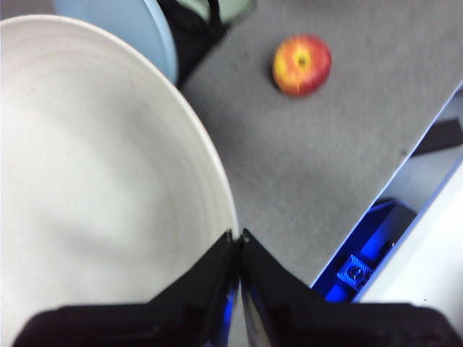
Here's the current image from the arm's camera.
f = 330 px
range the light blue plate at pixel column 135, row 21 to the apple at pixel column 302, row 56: 20.2 centimetres
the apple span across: 6.9 centimetres
